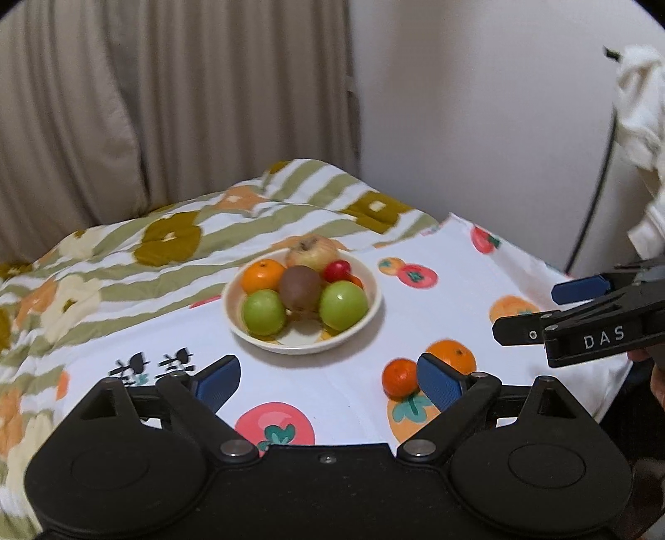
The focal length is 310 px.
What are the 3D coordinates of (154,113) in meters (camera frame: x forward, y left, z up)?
(0.951, 0.696, 0.703)

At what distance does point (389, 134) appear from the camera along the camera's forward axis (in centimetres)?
121.4

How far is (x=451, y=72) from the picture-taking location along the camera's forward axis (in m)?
0.788

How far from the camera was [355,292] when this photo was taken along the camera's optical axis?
34.4 cm

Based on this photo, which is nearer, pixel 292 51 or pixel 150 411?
pixel 150 411

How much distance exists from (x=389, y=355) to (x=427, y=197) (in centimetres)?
99.7

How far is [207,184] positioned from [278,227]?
62.8 centimetres

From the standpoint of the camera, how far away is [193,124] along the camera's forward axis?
43.06 inches

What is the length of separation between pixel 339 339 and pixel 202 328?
18.8cm

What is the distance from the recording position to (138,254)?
864 mm

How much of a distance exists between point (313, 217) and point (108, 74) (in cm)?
96.6

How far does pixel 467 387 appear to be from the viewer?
97 mm

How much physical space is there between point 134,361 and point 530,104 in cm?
104.9

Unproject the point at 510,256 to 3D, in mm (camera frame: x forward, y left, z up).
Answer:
(413, -279, 50)

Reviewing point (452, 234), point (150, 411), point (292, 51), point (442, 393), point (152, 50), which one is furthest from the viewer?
point (292, 51)

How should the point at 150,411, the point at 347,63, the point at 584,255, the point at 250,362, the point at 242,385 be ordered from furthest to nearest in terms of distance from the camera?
the point at 347,63 → the point at 584,255 → the point at 250,362 → the point at 242,385 → the point at 150,411

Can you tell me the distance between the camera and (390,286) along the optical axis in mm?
427

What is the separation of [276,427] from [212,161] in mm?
1279

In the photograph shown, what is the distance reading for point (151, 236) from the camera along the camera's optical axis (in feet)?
3.051

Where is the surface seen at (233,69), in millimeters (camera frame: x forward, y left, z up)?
(1030, 401, 934)

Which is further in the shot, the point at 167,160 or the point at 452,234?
the point at 167,160

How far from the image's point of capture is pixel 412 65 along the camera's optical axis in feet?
3.009

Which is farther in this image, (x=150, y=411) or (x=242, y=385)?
(x=242, y=385)
